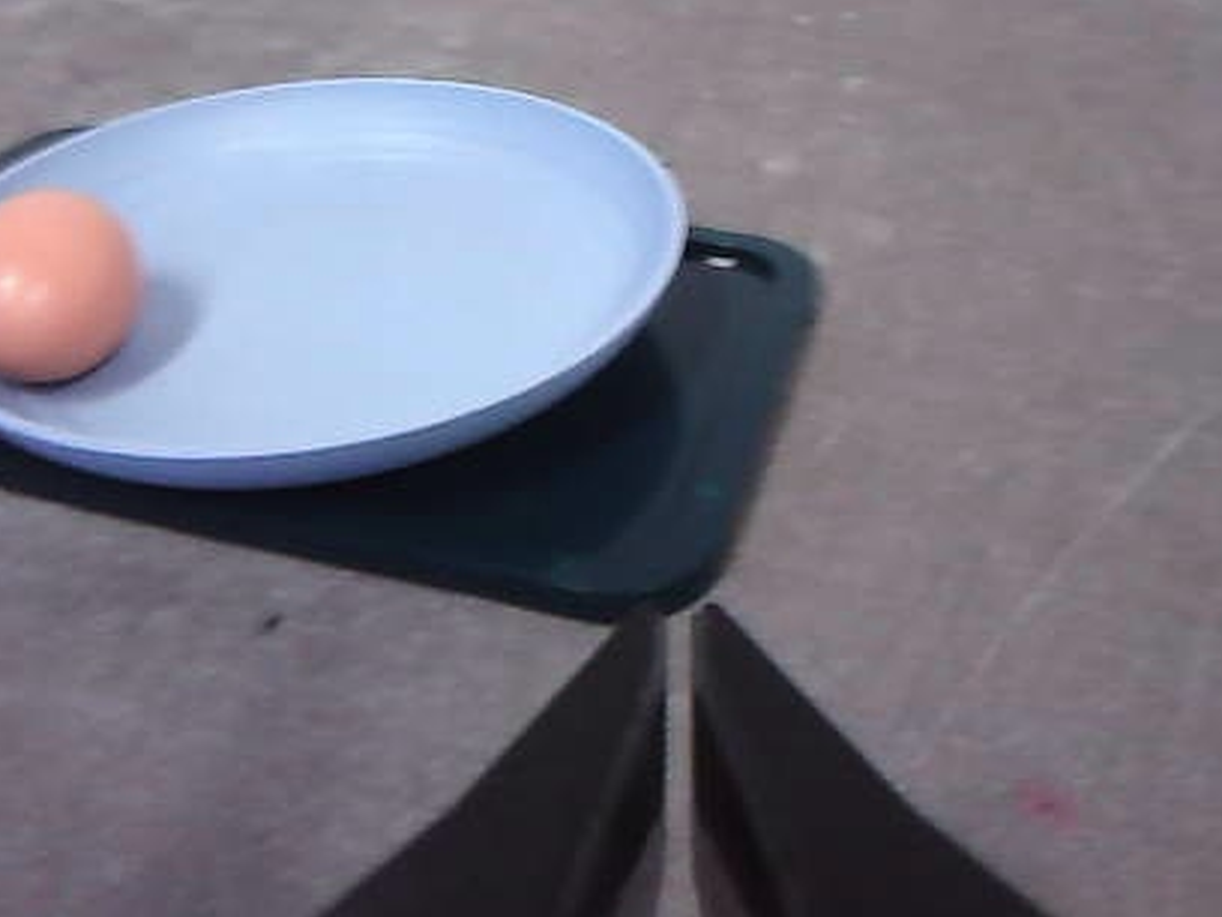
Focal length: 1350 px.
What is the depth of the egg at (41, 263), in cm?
35.2
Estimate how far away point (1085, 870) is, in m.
0.245
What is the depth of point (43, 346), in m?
0.322
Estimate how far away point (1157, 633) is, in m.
0.295
